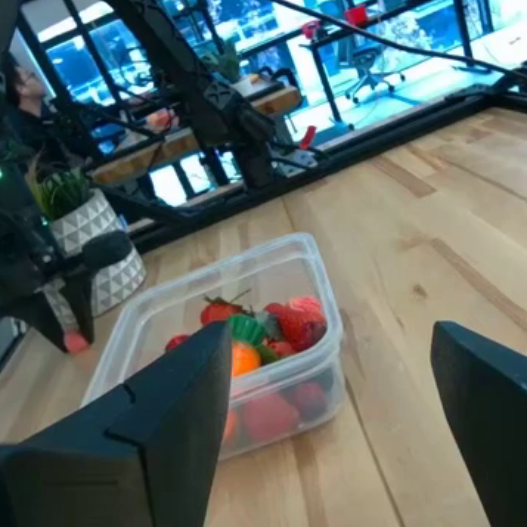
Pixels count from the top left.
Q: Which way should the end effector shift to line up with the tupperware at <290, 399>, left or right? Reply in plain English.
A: Compared with the jaws, the tupperware at <290, 399> is off to the left.
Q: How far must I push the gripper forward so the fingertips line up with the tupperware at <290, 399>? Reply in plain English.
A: The approach depth from the fingertips to the tupperware at <290, 399> is about 15.2 cm.
